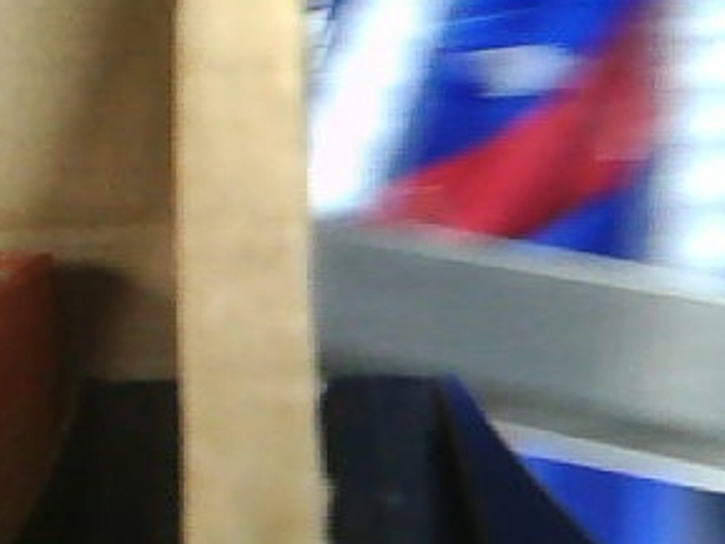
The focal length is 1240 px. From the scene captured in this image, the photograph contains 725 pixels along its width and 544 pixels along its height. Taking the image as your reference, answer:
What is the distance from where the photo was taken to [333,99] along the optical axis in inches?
20.32

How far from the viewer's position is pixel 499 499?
93 mm

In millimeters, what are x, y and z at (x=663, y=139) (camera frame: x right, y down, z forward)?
(119, -53, 506)

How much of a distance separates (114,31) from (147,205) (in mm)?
37

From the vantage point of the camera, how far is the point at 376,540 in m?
0.090

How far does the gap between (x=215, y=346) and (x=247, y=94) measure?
0.016 m

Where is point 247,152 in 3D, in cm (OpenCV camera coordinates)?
(-0.7, -0.8, 7.9)

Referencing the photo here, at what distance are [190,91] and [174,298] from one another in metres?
0.181

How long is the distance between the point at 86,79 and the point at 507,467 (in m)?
0.176

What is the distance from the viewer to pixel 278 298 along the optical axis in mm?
78

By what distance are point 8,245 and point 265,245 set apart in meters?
0.187

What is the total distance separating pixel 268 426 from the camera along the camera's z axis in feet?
0.254

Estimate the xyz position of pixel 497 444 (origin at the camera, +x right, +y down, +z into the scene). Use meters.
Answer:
(0.010, 0.013, 0.102)

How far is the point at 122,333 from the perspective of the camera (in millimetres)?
257

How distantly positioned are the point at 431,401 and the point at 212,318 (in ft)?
0.105

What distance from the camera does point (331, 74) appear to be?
1.742ft

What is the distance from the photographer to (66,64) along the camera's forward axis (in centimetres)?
25.1

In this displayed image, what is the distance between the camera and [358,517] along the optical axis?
0.300ft
